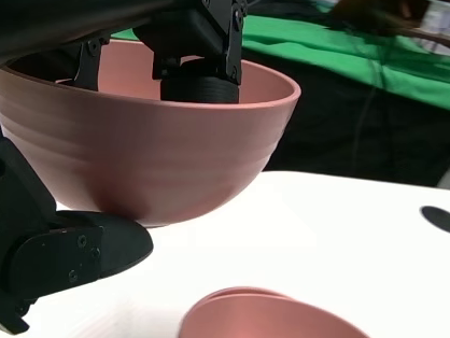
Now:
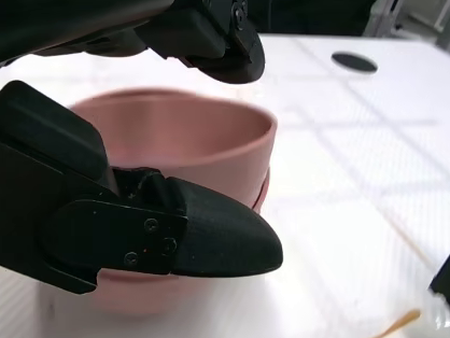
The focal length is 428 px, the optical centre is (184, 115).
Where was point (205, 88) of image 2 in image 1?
[298, 235]
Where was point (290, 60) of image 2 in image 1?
[378, 210]
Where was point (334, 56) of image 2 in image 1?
[422, 209]
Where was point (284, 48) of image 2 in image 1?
[373, 195]
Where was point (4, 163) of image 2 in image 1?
on the gripper
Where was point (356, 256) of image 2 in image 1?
out of view
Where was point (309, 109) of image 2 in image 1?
[397, 271]
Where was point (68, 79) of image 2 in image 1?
hidden
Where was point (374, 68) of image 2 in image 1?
out of view
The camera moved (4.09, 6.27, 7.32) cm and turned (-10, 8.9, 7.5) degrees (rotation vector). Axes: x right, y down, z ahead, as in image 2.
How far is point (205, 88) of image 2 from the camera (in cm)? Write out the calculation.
Same point in image 1: (298, 235)
Lens distortion: small
Corrected for the turn = (298, 235) rotated by (10, -8.9, -7.5) degrees = (236, 145)
Parallax in y = 145 - 88 = 57 px
Pixels from centre = 145 - 115 = 30 px
Depth = (focal length * move down - pixels from centre * move ahead) / parallax = (428 * 6.27 - 30 * 7.32) / 57 = (2683.56 - 219.6) / 57 = 2463.96 / 57 = 43.2 cm
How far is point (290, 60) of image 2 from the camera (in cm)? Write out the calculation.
Same point in image 1: (378, 210)
Lens distortion: small
Corrected for the turn = (378, 210) rotated by (10, -8.9, -7.5) degrees = (305, 111)
Parallax in y = 111 - 60 = 51 px
Pixels from centre = 111 - 115 = -4 px
Depth = (focal length * move down - pixels from centre * move ahead) / parallax = (428 * 6.27 - (-4) * 7.32) / 51 = (2683.56 - (-29.28)) / 51 = 2712.84 / 51 = 53.2 cm
